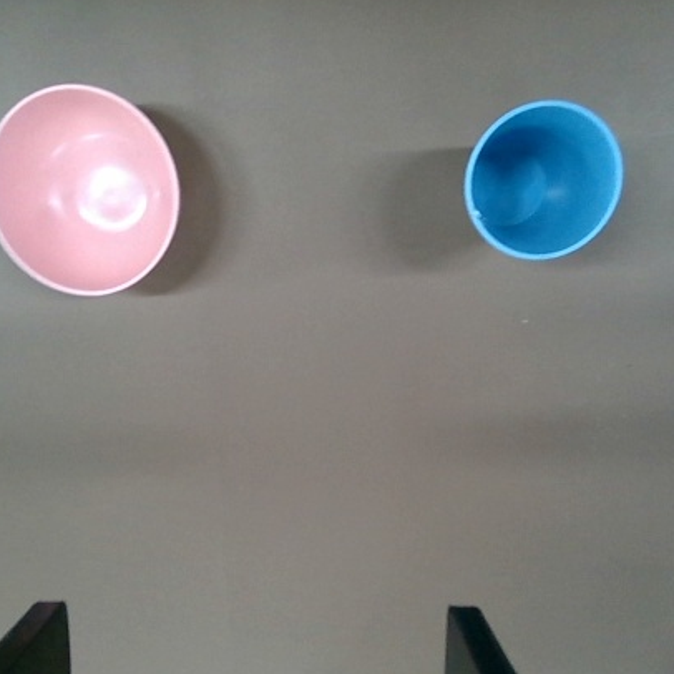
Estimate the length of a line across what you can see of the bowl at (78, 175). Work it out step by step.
True size: about 13.7 cm
Edge pixels: (80, 85), (80, 294)
Size in the image = 294 - 85 = 209 px
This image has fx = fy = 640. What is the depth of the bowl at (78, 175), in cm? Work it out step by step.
Depth = focal length * true size / size in the image = 640 * 13.7 / 209 = 42.0 cm
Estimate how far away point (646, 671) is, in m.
0.54
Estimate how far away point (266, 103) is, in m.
0.45
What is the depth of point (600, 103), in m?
0.43
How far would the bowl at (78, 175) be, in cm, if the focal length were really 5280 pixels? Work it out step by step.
Depth = focal length * true size / size in the image = 5280 * 13.7 / 209 = 346.1 cm
